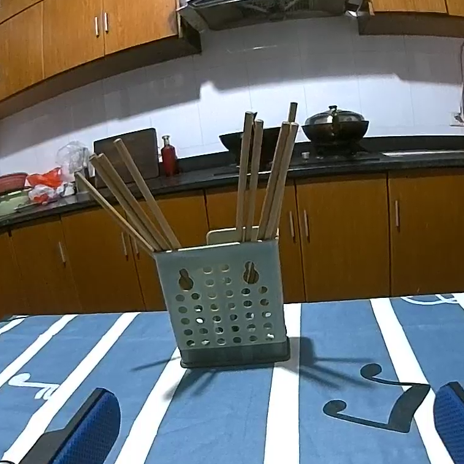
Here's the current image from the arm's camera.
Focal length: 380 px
Question: How wide is the perforated metal utensil holder seen at column 222, row 287, so I know how far to open the claw? (in inches)
Answer: ~4.9 inches

Question: what depth is the perforated metal utensil holder seen at column 222, row 287 at
(in inches)
Answer: ~15.3 inches

Question: What's the camera depth reading for the chopstick seen at column 150, row 201? (in inches)
Answer: ~13.7 inches

Question: Compute the norm of the vector from the chopstick seen at column 150, row 201 to the perforated metal utensil holder seen at column 222, row 287. (in inches)
Answer: ~4.5 inches

